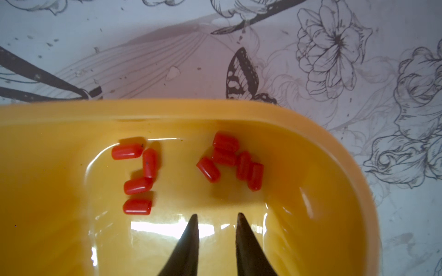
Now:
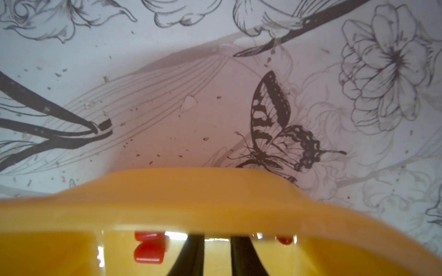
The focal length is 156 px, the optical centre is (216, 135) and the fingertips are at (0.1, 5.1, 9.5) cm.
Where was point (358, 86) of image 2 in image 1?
[310, 62]
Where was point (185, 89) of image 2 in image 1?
[170, 61]
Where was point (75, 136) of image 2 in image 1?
[66, 102]
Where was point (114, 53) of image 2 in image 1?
[105, 27]
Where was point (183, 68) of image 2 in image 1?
[168, 42]
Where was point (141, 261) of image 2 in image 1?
[130, 212]
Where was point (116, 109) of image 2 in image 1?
[106, 78]
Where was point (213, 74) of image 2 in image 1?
[194, 48]
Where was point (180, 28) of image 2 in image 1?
[165, 8]
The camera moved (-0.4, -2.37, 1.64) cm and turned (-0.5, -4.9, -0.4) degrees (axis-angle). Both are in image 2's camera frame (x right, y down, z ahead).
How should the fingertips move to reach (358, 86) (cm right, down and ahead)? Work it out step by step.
Match in image 1: (310, 62)
Lens distortion: small
Corrected for the turn = (310, 62) rotated by (0.5, 4.9, 0.4) degrees = (330, 57)
Parallax in y = 57 − 86 = -29 px
Pixels from centre = 57 − 135 = -78 px
Depth = (focal length × move down − pixels from centre × move ahead) ÷ parallax = (156 × (-2.37) − (-78) × 1.64) ÷ (-29) = (-369.72 − (-127.92)) ÷ (-29) = -241.8 ÷ (-29) = 8.3 cm
Right of the camera ≈ 7.6 cm
Down from the camera ≈ -2.4 cm
From the fingertips = (right, down, depth) − fingertips = (7.6, -2.4, 8.3) − (0.1, 5.1, 9.5) = (7.5, -7.5, -1.2) cm
Is that point where the fingertips would close? no
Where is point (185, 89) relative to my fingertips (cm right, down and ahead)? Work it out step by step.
Match in image 1: (170, 61)
Lens distortion: small
Corrected for the turn = (170, 61) rotated by (0.5, 4.9, 0.4) degrees = (185, 61)
Parallax in y = 61 − 89 = -28 px
Pixels from centre = 61 − 135 = -74 px
Depth = (focal length × move down − pixels from centre × move ahead) ÷ parallax = (156 × (-2.37) − (-74) × 1.64) ÷ (-28) = (-369.72 − (-121.36)) ÷ (-28) = -248.36 ÷ (-28) = 8.9 cm
Right of the camera ≈ -1.8 cm
Down from the camera ≈ -2.4 cm
From the fingertips = (right, down, depth) − fingertips = (-1.8, -2.4, 8.9) − (0.1, 5.1, 9.5) = (-1.9, -7.5, -0.6) cm
Is that point where the fingertips would close? no
